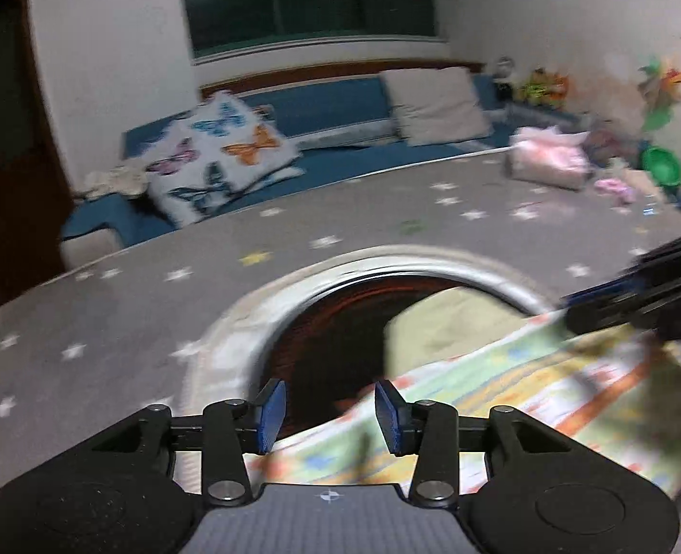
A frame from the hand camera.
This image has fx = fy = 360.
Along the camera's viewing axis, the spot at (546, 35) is 160.3cm out.
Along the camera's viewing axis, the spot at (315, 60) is 209.9cm out.
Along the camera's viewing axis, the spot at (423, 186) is 47.8cm out.
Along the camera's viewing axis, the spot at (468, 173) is 51.5cm out.
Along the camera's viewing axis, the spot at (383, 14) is 225.1cm out.
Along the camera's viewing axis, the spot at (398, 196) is 45.2cm out.
